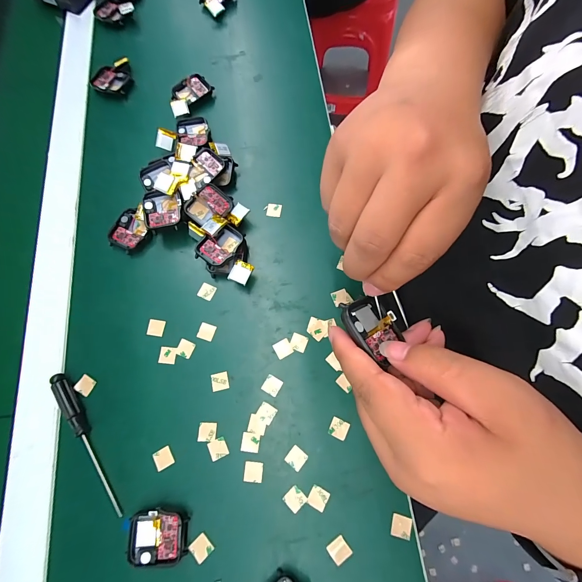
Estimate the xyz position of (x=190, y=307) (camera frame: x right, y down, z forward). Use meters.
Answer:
(-0.101, 0.017, 0.294)

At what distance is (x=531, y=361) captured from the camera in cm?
19.6

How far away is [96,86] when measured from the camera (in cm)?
36.6

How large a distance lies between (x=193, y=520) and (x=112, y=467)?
8.5 centimetres

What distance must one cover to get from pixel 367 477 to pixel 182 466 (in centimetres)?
15.9

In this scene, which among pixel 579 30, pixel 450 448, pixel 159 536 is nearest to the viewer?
pixel 450 448

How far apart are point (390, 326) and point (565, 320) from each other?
0.327 feet

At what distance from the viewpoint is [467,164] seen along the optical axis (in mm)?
131

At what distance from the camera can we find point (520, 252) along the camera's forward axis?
0.647 feet

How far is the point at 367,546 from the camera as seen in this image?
235 millimetres

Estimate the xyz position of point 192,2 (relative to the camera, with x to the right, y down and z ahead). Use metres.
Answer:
(-0.144, -0.424, 0.431)

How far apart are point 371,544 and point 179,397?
201 mm

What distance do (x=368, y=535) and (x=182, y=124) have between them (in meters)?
0.455

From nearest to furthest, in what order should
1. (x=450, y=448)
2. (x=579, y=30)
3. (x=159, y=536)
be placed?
(x=450, y=448) < (x=579, y=30) < (x=159, y=536)

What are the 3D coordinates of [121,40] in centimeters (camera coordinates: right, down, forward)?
(-23.0, -34.0, 39.8)

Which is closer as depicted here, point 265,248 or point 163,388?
point 163,388

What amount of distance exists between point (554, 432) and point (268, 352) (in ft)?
0.670

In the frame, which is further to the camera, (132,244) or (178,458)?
(132,244)

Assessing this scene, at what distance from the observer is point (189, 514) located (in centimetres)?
24.4

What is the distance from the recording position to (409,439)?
0.134 metres

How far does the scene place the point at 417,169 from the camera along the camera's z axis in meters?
0.133

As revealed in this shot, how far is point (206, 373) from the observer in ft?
0.905

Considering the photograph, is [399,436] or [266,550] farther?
[266,550]
